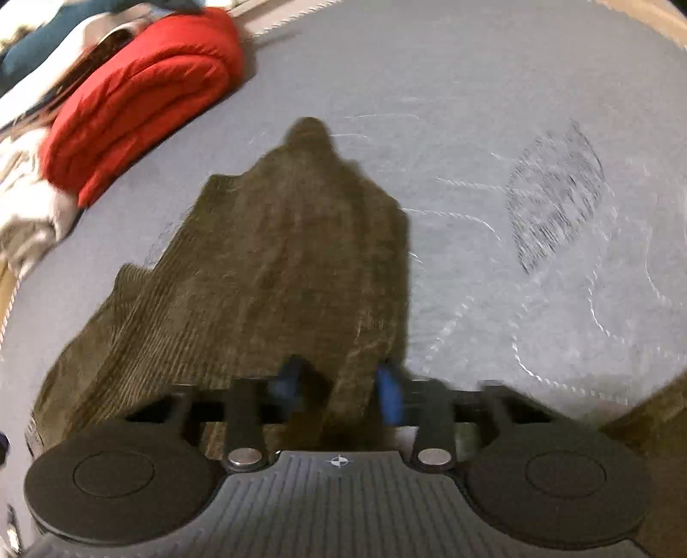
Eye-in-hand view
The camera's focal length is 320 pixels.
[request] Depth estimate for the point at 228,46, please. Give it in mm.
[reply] about 509 mm
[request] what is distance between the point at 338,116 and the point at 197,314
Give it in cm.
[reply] about 29.1 cm
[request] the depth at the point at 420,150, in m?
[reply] about 0.275 m
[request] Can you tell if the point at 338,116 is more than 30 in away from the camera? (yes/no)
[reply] no
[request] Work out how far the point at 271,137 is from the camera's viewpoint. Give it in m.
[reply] about 0.392 m
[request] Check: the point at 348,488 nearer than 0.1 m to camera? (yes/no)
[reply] yes
